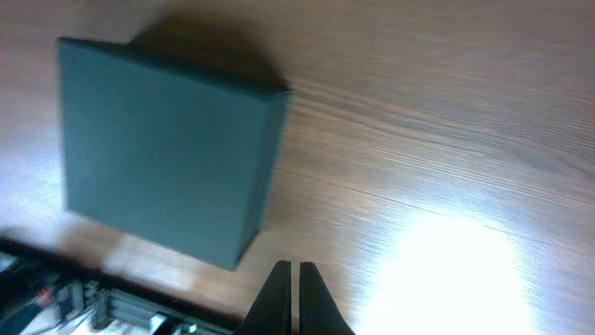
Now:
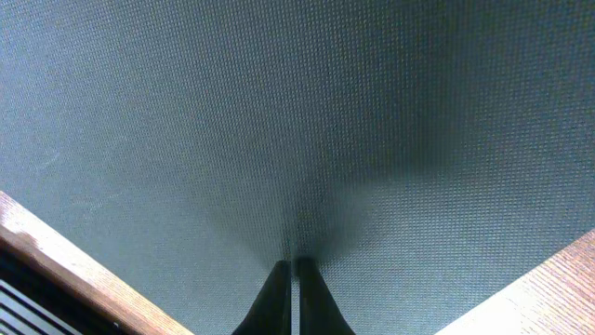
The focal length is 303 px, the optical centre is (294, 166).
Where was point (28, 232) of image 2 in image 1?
[117, 263]
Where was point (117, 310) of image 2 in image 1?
[173, 290]
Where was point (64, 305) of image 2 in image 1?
[146, 297]
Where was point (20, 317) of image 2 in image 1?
[128, 311]
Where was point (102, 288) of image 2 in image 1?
[161, 280]
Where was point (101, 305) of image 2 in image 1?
[164, 291]
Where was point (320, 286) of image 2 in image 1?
on the gripper
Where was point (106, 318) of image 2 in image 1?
[169, 298]
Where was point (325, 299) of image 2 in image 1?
on the gripper
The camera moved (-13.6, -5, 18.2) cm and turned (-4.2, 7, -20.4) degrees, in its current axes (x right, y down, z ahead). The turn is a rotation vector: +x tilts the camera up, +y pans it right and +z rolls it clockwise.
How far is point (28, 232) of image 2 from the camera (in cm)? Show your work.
In image 1: (117, 263)
Lens distortion: small
With the camera's turn undone = (117, 263) rotated by (4.2, -7, 20.4) degrees = (45, 168)
Parallax in y = 168 - 232 = -64 px
Pixels from centre = 168 - 166 = 2 px
Depth = (focal length × move down - pixels from centre × move ahead) / parallax = (303 × (-5) - 2 × 18.2) / (-64) = (-1515 - 36.4) / (-64) = -1551.4 / (-64) = 24.2 cm
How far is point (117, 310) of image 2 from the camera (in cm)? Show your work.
In image 1: (173, 290)
Lens distortion: small
With the camera's turn undone = (173, 290) rotated by (4.2, -7, 20.4) degrees = (97, 214)
Parallax in y = 214 - 310 = -96 px
Pixels from centre = 214 - 166 = 48 px
Depth = (focal length × move down - pixels from centre × move ahead) / parallax = (303 × (-5) - 48 × 18.2) / (-96) = (-1515 - 873.6) / (-96) = -2388.6 / (-96) = 24.9 cm
